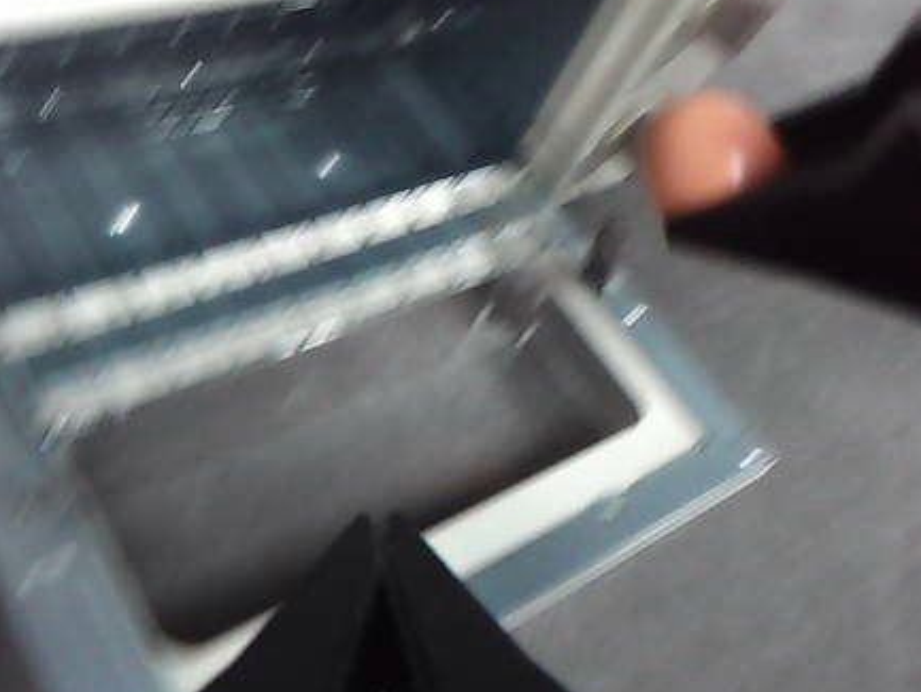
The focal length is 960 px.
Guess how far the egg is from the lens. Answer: The depth is 33.4 centimeters.
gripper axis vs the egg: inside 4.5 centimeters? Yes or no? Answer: No.
